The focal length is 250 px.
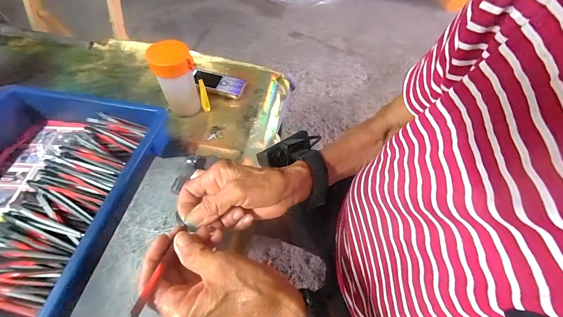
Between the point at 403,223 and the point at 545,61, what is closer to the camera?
the point at 545,61

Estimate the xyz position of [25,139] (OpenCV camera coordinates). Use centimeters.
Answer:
(-45.5, -3.4, 45.1)

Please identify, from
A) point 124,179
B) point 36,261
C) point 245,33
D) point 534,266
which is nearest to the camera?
point 534,266

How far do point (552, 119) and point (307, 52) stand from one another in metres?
1.571

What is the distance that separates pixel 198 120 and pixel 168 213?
0.238 metres

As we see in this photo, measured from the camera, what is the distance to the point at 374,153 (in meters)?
0.325

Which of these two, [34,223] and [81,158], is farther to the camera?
[81,158]

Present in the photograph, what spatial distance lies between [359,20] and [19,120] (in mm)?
1852

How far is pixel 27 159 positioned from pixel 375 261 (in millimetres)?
565

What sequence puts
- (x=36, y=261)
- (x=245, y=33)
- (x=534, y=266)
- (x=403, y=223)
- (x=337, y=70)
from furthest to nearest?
(x=245, y=33), (x=337, y=70), (x=36, y=261), (x=403, y=223), (x=534, y=266)

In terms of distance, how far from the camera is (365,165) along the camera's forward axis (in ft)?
1.043

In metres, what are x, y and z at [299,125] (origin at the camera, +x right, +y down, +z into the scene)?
(0.090, -0.164, 1.264)

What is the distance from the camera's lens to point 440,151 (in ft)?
0.672

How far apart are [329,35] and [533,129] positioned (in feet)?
5.648

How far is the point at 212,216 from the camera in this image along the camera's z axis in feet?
0.790

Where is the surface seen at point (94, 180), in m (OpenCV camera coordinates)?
(-0.271, 0.033, 0.368)

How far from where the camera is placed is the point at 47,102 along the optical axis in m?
0.437

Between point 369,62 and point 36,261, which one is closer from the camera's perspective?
point 36,261

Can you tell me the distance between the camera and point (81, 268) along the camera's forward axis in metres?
0.309

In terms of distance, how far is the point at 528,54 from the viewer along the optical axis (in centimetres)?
15.0

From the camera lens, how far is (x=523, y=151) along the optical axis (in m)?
0.147

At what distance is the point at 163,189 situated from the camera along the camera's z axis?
0.367 m

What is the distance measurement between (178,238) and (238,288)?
7.1cm
